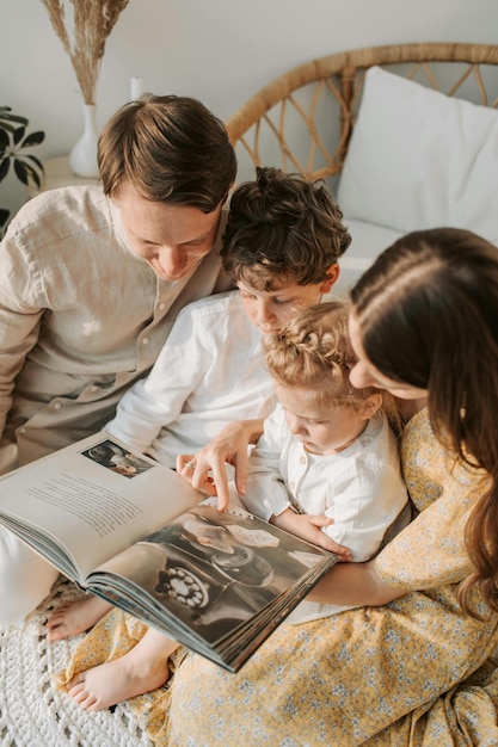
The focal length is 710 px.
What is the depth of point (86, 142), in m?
1.79
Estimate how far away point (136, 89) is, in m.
1.74
